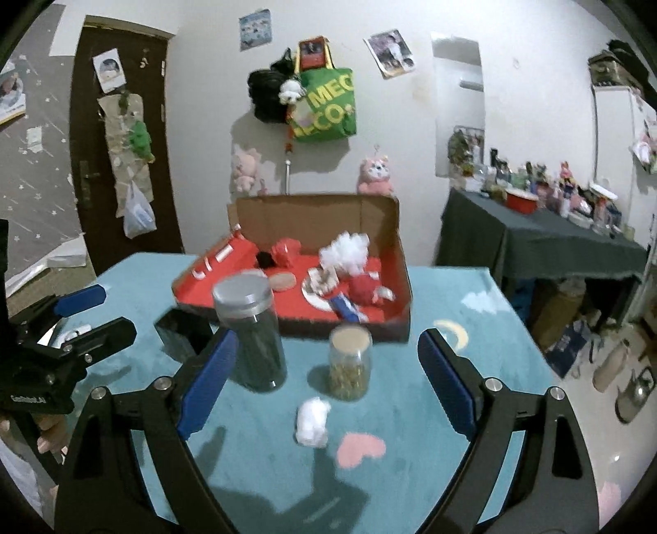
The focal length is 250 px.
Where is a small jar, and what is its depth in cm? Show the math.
Location: (349, 361)
Edge pixels: (328, 362), (371, 363)
Size in pixels = √((371 − 328)² + (363 − 362)²) = 43 px
Real size ≈ 4.0 cm
Distance = focal length × real size / size in pixels = 250 × 4.0 / 43 = 23.3 cm
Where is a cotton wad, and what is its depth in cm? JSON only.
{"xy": [313, 421], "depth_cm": 20.5}
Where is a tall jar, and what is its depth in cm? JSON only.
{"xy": [250, 328], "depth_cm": 21.2}
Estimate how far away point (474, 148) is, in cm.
113.2
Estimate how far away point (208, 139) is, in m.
1.368
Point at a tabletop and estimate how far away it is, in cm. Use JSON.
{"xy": [505, 349], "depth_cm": 27.5}
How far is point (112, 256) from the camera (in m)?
1.064
